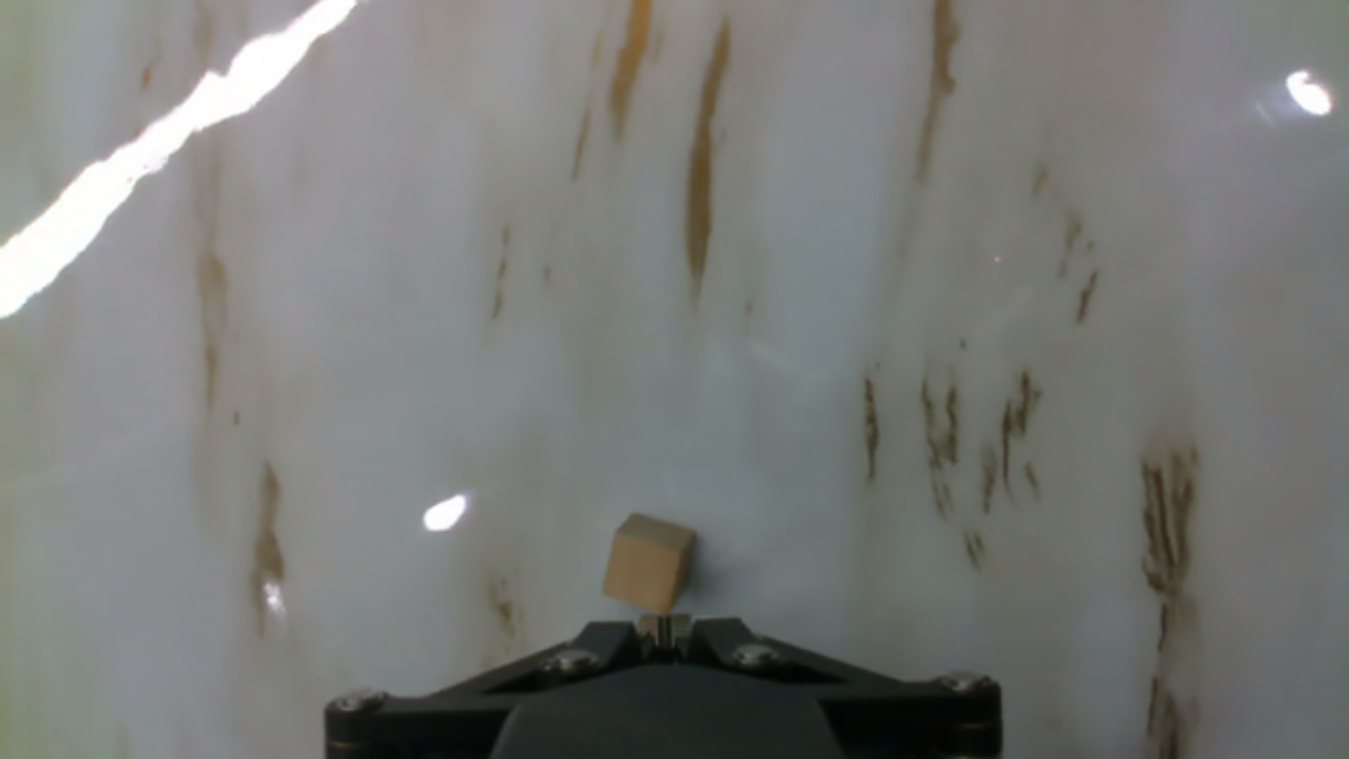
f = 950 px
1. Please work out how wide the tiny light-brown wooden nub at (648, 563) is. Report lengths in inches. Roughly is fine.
Maybe 1 in.
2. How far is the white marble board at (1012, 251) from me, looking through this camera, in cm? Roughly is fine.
Somewhere near 25 cm.
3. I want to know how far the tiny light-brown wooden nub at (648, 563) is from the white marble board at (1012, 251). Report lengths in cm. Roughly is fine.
Around 13 cm, point to point.
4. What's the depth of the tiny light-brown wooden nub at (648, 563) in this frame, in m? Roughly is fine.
Estimated at 0.26 m.
